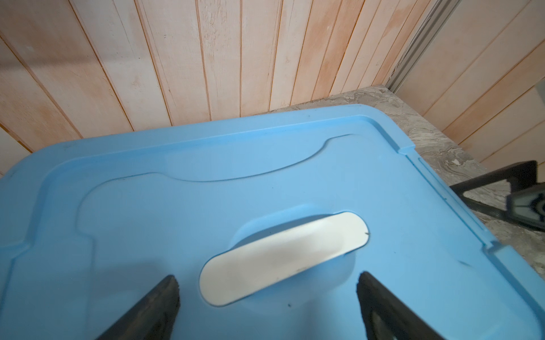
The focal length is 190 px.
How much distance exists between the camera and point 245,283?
10.5 centimetres

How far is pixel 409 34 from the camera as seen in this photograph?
21.30 inches

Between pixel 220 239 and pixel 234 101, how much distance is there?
349 millimetres

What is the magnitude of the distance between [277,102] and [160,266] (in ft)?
1.426

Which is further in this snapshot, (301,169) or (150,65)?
(150,65)

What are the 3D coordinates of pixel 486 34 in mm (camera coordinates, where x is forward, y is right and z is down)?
(463, 534, -321)

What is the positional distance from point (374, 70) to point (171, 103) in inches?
22.76

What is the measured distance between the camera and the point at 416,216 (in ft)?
0.490

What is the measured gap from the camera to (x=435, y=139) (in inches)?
20.36

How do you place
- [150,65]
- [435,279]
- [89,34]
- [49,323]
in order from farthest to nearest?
[150,65], [89,34], [435,279], [49,323]

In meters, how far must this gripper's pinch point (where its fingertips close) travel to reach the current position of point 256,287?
0.013

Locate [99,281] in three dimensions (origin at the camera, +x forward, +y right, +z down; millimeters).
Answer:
(102, -90, 53)

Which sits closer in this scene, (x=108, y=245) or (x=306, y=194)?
(x=108, y=245)

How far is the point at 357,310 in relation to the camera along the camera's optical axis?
0.356ft

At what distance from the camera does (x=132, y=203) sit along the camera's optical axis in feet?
0.401

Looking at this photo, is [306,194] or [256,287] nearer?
[256,287]

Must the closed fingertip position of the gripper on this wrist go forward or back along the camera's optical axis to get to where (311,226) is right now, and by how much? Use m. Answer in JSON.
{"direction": "forward", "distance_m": 0.032}

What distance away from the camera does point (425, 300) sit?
118mm

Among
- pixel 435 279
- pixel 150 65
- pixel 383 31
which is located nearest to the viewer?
pixel 435 279

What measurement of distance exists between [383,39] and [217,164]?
597 millimetres

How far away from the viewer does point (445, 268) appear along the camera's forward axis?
0.130 metres

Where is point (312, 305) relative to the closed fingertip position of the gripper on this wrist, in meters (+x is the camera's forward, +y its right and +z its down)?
(0.013, 0.027, 0.018)

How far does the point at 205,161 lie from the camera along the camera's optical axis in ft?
0.488

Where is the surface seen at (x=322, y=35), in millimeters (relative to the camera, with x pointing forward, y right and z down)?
(405, 119, -278)

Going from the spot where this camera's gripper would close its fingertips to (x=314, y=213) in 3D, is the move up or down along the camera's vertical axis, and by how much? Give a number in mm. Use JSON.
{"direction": "up", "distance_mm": 25}

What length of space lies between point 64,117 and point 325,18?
48.0cm

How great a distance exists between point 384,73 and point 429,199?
611 mm
